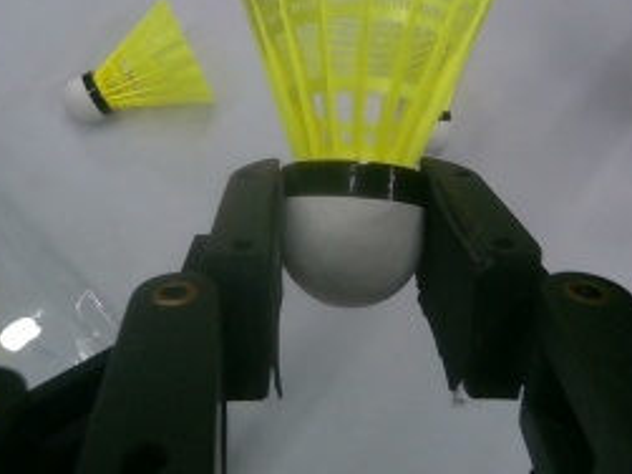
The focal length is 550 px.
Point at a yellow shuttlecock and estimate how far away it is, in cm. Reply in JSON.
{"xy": [149, 76], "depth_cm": 30.0}
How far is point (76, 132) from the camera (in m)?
0.318
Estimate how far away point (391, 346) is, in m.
0.320
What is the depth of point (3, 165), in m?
0.302
